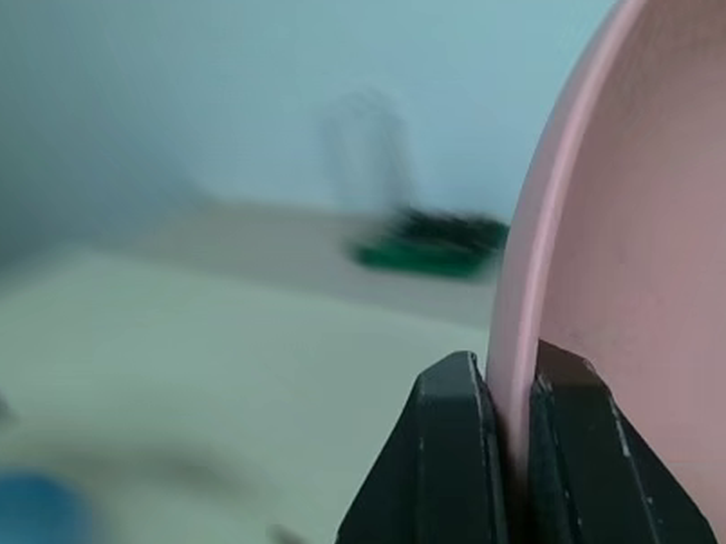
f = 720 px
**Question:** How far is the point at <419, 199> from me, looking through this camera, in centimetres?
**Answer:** That's 85.4 centimetres.

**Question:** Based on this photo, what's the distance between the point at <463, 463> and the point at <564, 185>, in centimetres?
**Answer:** Close to 3.4 centimetres.

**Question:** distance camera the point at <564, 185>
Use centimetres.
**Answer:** The point at <564, 185> sits about 8.0 centimetres away.

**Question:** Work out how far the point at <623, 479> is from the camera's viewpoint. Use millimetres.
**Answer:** Its depth is about 64 millimetres.

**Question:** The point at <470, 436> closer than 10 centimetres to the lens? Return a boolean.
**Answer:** true

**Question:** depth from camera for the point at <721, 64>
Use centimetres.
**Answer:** The camera is 13.0 centimetres from the point at <721, 64>.

